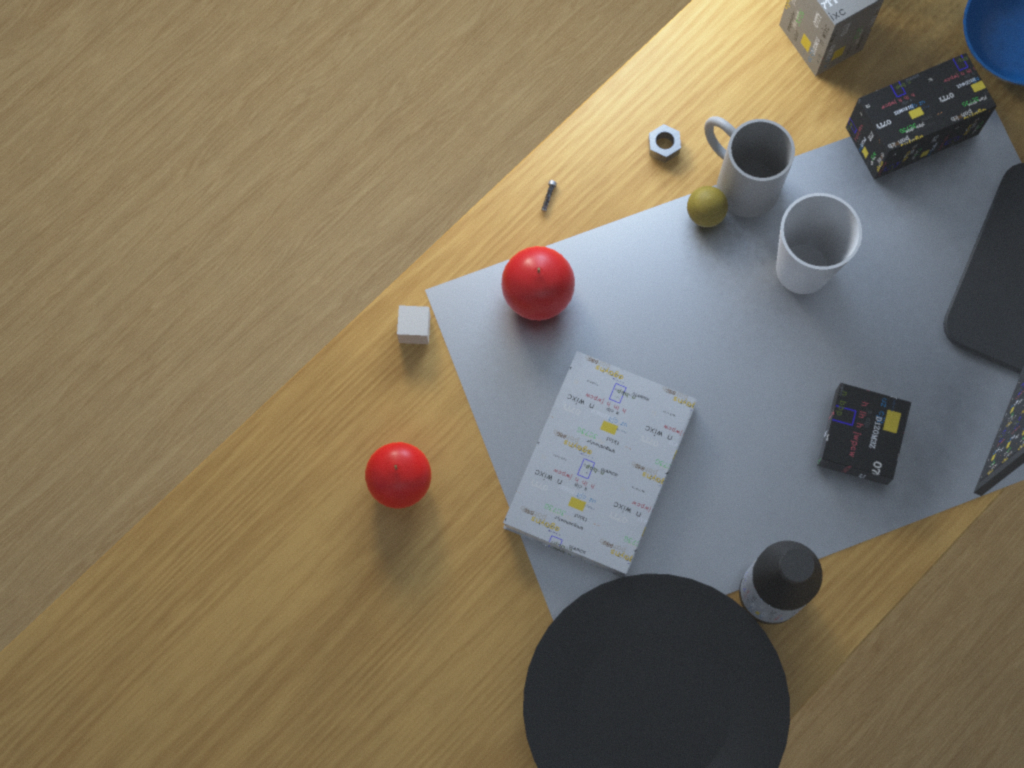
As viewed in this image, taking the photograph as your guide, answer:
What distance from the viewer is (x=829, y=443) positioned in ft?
5.59

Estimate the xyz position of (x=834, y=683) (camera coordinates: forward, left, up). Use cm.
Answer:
(243.5, -45.8, -42.5)

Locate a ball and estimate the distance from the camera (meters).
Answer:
(707, 206), 1.761 meters

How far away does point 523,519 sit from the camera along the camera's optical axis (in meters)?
1.69

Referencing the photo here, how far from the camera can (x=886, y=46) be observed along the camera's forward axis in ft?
6.08

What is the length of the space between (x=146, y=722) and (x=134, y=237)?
112.3 centimetres

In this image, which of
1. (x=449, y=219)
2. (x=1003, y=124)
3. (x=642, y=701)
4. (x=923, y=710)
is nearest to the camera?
(x=642, y=701)

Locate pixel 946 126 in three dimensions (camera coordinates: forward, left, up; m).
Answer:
(1.748, -0.443, 0.263)

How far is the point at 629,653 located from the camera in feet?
5.50

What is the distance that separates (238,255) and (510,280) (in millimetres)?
983

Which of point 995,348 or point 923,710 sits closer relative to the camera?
point 995,348

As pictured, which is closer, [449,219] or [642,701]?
[642,701]

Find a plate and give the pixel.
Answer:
[656, 681]

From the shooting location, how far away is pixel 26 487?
2.51m

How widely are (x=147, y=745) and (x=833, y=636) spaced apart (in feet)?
2.22

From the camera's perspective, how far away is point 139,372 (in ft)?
8.39

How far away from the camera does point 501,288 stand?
5.842ft

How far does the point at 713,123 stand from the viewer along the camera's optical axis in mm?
1744

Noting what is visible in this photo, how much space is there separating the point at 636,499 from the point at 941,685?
0.94 m
